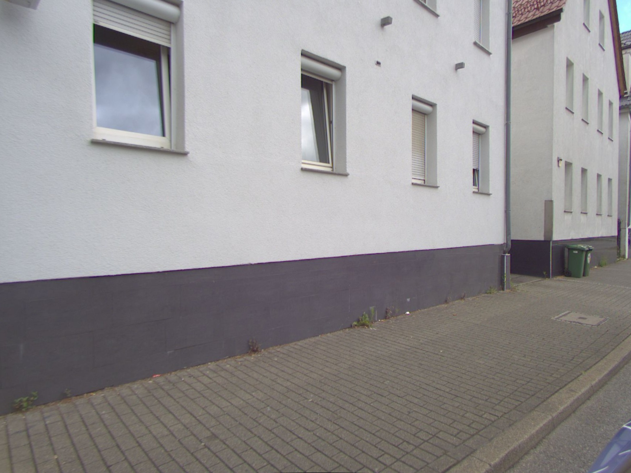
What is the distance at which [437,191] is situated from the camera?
6.94m

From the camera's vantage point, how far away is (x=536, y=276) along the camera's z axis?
1101cm

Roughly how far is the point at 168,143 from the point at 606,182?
16918mm

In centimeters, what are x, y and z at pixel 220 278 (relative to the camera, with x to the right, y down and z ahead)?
(-98, 42, 408)

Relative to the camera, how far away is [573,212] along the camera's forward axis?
39.8 feet

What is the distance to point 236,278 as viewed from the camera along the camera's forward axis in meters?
4.18

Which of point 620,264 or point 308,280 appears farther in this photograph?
point 620,264

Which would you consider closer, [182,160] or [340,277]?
[182,160]

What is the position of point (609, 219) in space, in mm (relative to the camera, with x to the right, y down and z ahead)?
(11672, -638, 15360)

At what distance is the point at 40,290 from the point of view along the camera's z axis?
3.06m

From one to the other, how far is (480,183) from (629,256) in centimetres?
1571

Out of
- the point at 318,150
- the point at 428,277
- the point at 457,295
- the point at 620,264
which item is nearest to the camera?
the point at 318,150

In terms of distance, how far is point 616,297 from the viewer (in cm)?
827

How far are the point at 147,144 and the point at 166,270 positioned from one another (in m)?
1.20

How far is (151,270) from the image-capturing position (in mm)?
3590

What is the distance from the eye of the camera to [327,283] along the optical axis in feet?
16.7

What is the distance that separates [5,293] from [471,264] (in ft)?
24.0

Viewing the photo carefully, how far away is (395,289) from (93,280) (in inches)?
166

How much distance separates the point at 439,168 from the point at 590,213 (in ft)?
32.1

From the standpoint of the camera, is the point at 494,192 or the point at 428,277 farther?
the point at 494,192

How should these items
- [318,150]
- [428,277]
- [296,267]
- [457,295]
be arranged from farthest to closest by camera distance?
[457,295]
[428,277]
[318,150]
[296,267]

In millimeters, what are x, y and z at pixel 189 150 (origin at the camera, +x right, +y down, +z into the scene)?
(-1212, -798, 3771)

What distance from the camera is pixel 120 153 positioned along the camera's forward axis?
11.3 feet
